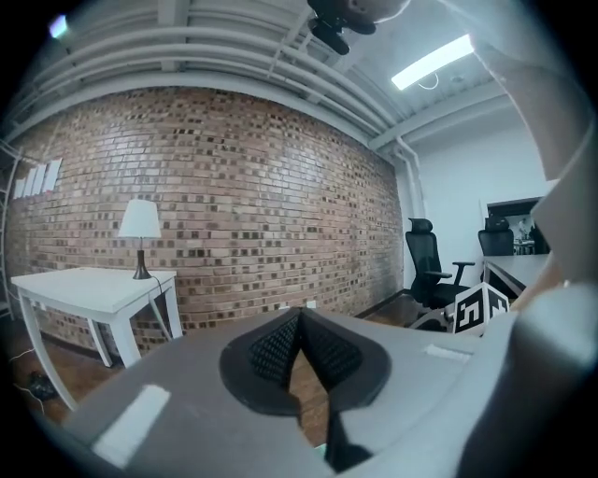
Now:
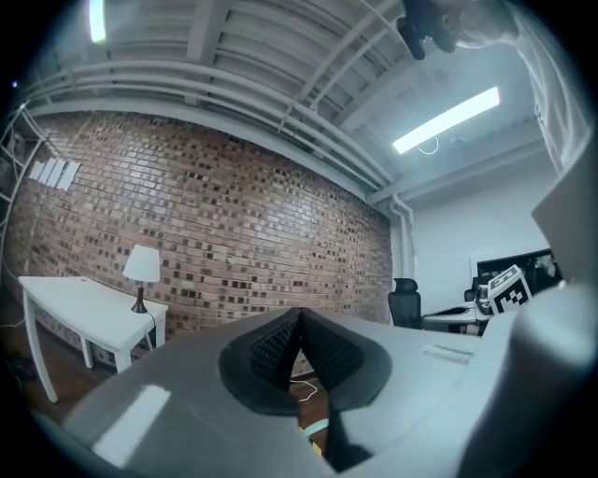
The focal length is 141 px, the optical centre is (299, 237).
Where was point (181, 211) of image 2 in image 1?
[176, 167]
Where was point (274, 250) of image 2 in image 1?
[282, 196]
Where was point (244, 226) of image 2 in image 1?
[246, 173]
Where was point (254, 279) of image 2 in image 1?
[266, 228]
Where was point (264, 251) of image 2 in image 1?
[272, 197]
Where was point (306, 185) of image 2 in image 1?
[305, 129]
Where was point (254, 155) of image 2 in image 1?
[246, 104]
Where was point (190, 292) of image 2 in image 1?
[198, 252]
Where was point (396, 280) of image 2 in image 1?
[412, 220]
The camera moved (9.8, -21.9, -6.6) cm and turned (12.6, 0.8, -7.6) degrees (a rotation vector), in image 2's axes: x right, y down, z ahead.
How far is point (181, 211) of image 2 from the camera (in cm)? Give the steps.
Match in image 1: (176, 167)
Lens distortion: too large to triangulate
Estimated depth ≈ 88.3 cm
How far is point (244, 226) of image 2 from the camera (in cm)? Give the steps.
Match in image 1: (246, 173)
Lens distortion: too large to triangulate
Estimated depth ≈ 112.6 cm
